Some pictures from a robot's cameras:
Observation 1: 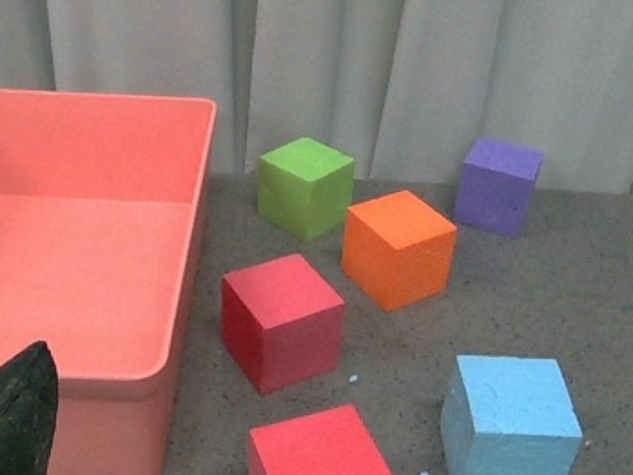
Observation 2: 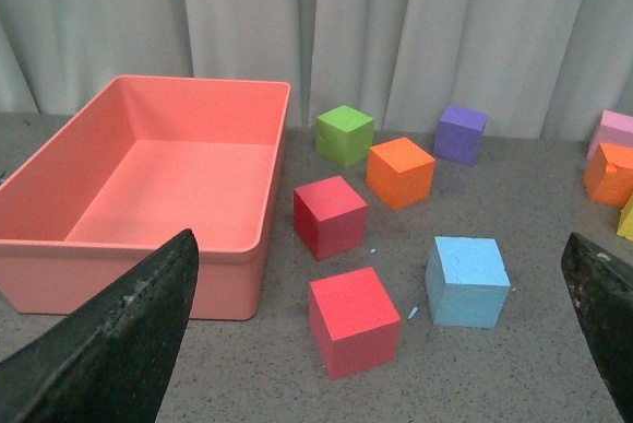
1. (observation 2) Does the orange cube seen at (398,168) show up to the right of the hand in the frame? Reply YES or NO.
YES
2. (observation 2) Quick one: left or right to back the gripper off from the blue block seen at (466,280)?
left
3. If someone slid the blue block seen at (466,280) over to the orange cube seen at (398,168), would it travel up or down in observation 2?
up
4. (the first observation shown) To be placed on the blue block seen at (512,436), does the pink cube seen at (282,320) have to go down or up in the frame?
down
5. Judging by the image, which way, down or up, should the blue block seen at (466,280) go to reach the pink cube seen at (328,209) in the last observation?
up
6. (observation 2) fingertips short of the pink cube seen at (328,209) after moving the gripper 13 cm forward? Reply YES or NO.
YES
